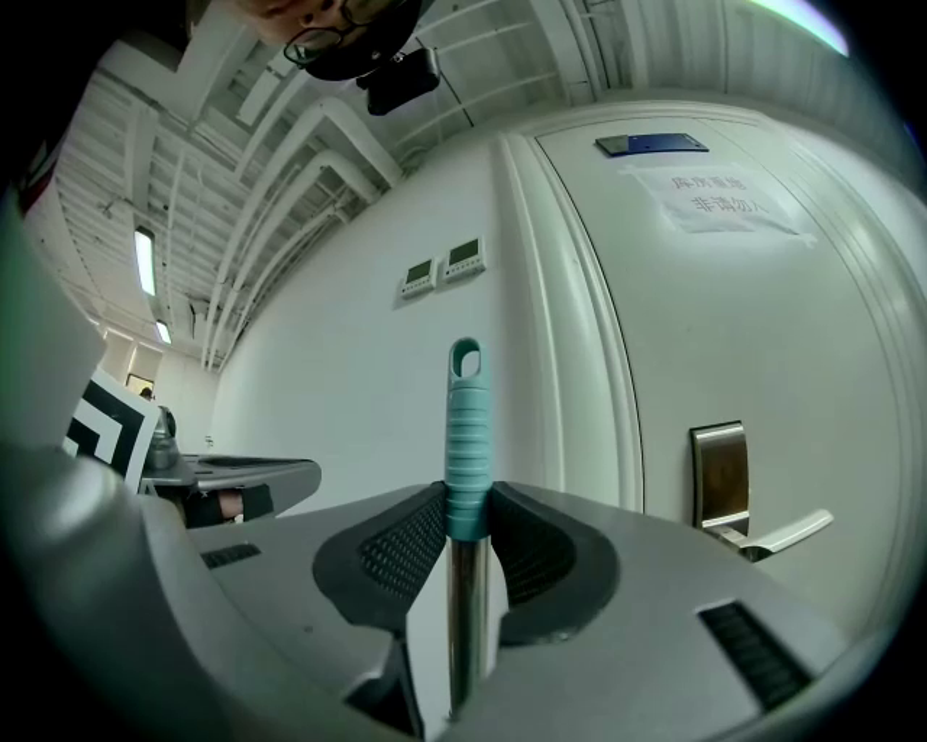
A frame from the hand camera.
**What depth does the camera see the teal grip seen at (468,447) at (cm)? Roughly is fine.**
10

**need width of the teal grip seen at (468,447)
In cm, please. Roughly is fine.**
2

